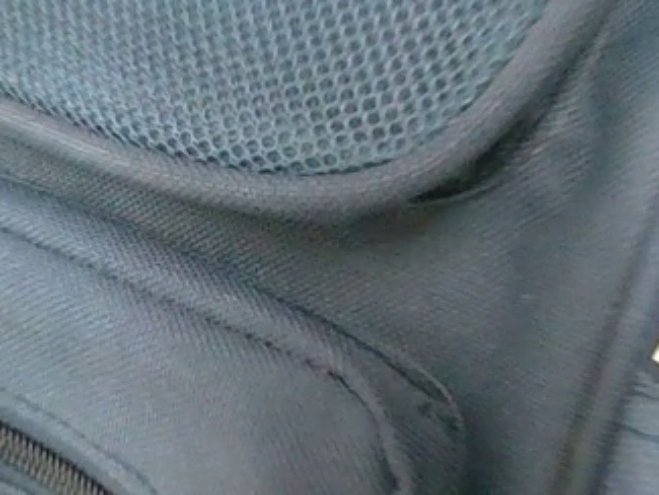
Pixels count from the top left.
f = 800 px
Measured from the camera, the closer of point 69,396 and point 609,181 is point 609,181.
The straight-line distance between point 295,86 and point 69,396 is 65 mm.
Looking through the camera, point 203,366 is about 118 mm away.
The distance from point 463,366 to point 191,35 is 56 mm.
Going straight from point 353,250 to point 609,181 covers 37 mm.
